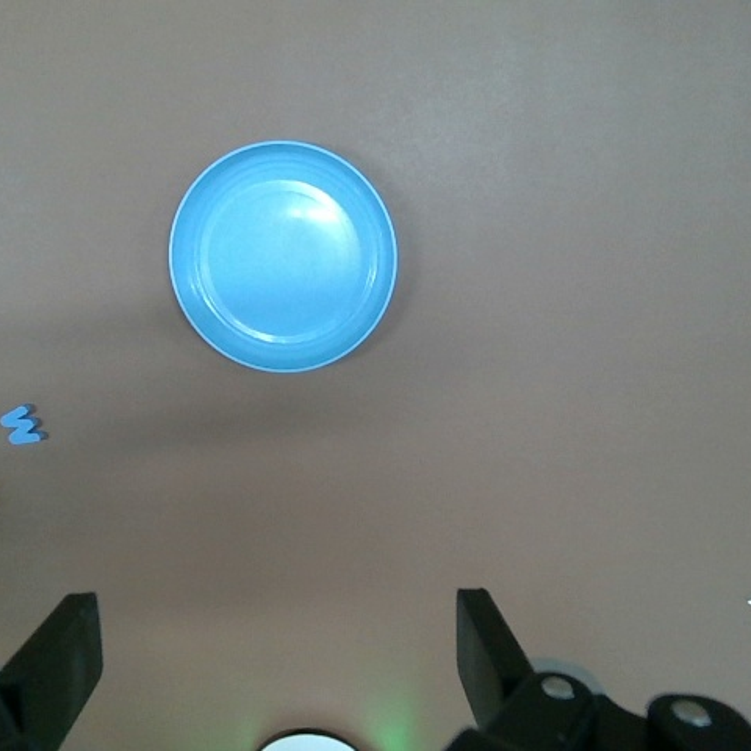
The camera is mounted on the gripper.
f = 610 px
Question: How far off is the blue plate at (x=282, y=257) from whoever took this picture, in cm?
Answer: 54 cm

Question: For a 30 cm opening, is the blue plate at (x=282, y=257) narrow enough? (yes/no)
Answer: yes

